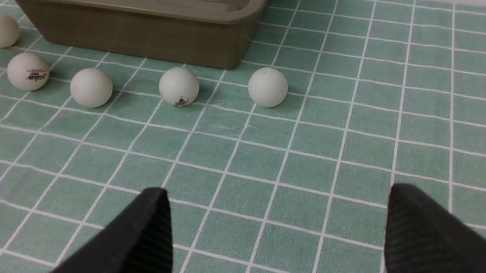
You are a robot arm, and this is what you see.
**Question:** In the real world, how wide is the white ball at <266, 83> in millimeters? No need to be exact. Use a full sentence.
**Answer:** The width across the white ball at <266, 83> works out to 39 millimeters.

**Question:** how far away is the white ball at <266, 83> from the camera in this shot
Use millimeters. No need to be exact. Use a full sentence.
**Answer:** The white ball at <266, 83> appears at a camera distance of 496 millimeters.

